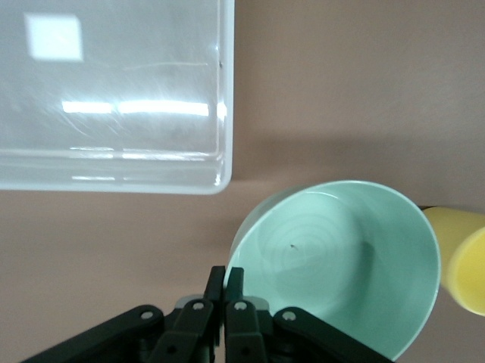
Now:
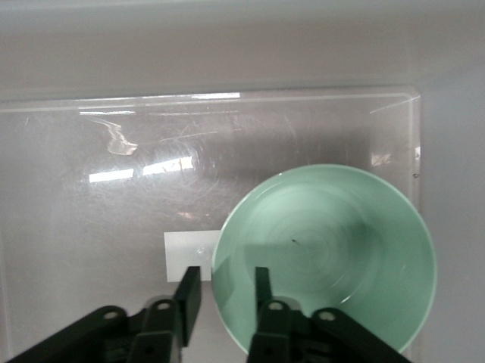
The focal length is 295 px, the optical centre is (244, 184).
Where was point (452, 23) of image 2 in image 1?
out of view
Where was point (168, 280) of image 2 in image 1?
[31, 56]
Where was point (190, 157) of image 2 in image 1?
out of view
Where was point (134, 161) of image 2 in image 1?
out of view
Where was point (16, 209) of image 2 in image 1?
out of view
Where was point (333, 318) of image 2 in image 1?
on the gripper
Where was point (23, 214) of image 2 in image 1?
out of view
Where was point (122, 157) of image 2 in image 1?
out of view
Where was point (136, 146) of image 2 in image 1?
out of view
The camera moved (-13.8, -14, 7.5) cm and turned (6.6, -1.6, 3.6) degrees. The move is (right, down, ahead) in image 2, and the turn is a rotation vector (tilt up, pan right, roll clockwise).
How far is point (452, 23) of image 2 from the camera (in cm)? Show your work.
Match in image 1: out of view, so can't triangulate
Estimated depth ~ 11.7 cm
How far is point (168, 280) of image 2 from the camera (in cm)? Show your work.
Match in image 1: (31, 56)
Lens distortion: small
With the camera's turn undone = (31, 56) rotated by (-6.6, 1.6, -3.6) degrees = (45, 109)
Disparity in y = 109 - 280 = -171 px
Pixels from centre = 109 - 184 = -75 px
Depth = (focal length * move down - pixels from centre * move ahead) / disparity = (295 * (-14) - (-75) * 7.5) / (-171) = (-4130 - (-562.5)) / (-171) = -3567.5 / (-171) = 20.9 cm
